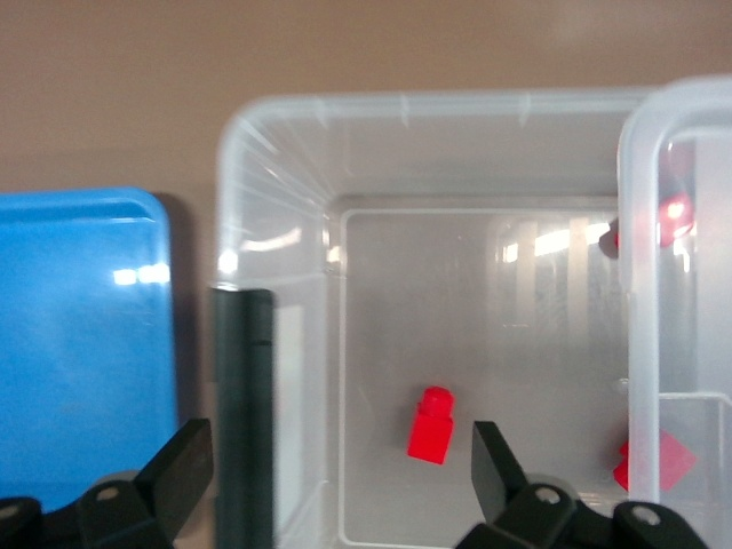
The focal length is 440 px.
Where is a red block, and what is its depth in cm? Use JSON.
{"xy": [431, 424], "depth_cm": 35.9}
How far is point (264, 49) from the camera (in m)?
0.41
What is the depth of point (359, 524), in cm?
40.7
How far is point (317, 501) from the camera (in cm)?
40.3
